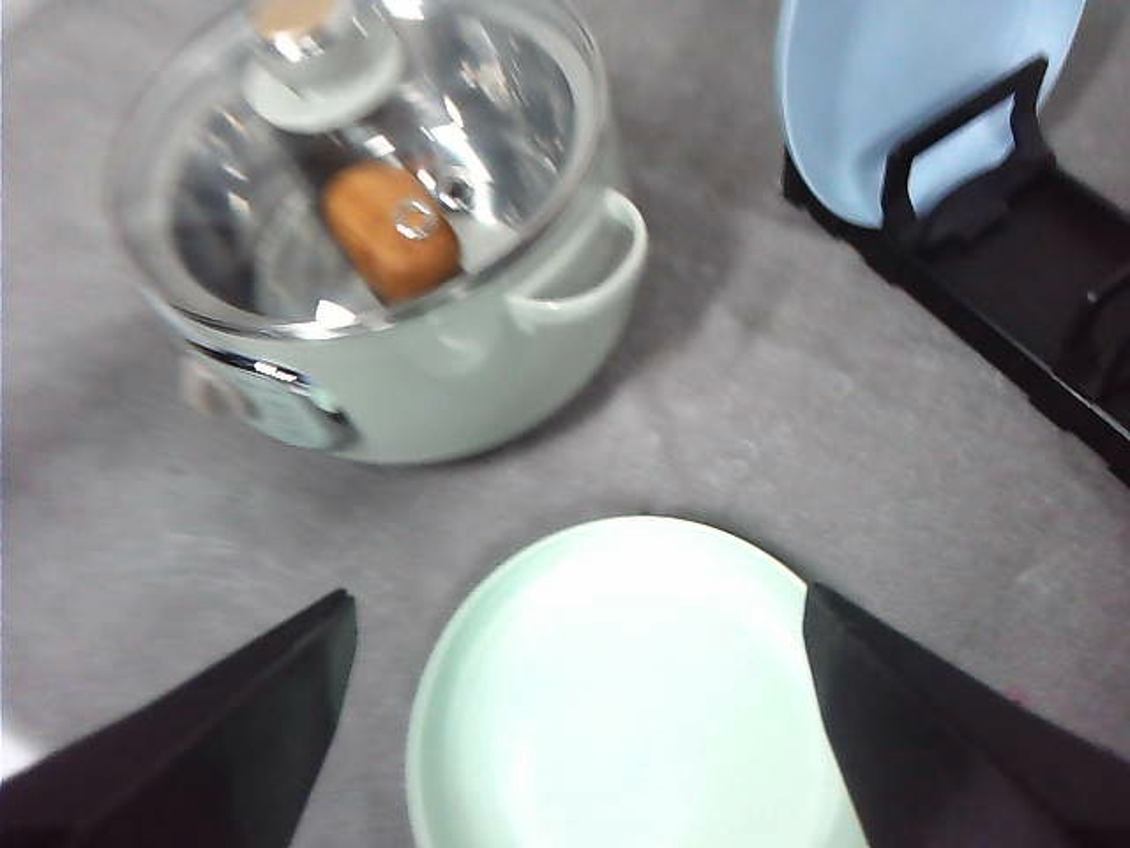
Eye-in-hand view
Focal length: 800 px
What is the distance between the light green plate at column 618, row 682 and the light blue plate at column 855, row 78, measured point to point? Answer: 326 millimeters
